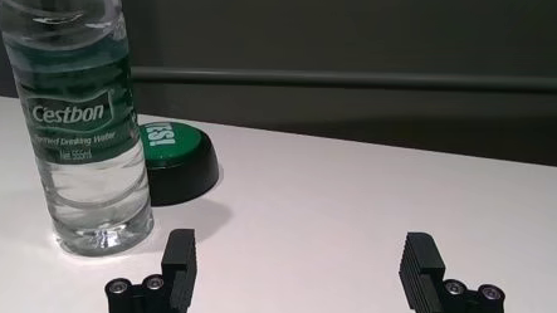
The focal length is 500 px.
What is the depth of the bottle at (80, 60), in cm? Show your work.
Actual size ≈ 5.8 cm
Edge pixels: (13, 74), (127, 51)
Size in pixels = √((127 − 13)² + (74 − 51)²) = 116 px
Depth = focal length × actual size ÷ size in pixels = 500 × 5.8 ÷ 116 = 25.0 cm
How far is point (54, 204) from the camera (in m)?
0.293
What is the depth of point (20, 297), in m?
0.279
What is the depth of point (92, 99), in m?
0.258
